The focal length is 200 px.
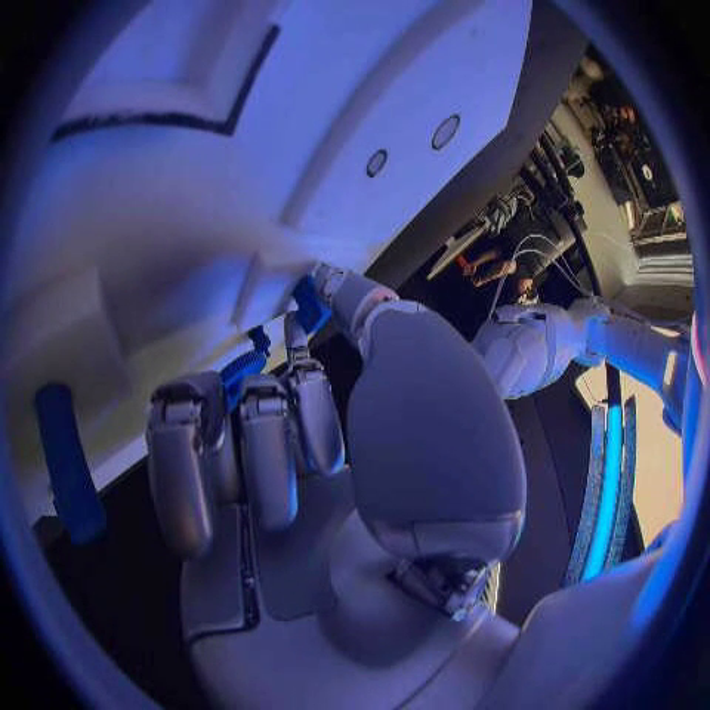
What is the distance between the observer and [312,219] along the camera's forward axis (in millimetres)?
83

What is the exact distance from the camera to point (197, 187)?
0.040 meters

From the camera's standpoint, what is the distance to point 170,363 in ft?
0.285

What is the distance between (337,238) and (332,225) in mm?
19

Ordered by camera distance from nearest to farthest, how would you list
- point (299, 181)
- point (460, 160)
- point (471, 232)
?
point (299, 181) → point (460, 160) → point (471, 232)

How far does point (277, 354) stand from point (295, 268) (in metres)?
0.158

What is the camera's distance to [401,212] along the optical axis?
0.471 ft

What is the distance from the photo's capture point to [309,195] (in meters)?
0.070

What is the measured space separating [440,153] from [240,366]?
0.202 meters

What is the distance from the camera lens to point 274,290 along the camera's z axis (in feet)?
0.365

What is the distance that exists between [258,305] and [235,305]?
0.013 m

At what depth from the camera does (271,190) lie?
61mm

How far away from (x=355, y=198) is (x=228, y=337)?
0.108m

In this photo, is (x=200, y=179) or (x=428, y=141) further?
(x=428, y=141)

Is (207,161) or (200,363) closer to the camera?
(207,161)

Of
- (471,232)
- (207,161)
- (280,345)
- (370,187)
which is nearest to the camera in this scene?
(207,161)

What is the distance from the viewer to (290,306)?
0.143 m

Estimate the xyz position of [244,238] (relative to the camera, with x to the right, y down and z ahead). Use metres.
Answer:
(-0.043, -0.039, 0.071)

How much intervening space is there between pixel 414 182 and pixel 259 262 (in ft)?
0.356

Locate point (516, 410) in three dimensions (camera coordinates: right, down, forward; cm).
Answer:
(200.6, 53.8, 183.9)

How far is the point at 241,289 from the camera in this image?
95 millimetres

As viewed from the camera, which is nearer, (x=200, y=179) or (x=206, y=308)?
(x=200, y=179)

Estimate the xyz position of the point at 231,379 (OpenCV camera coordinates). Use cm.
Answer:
(-10.4, 1.8, 15.8)
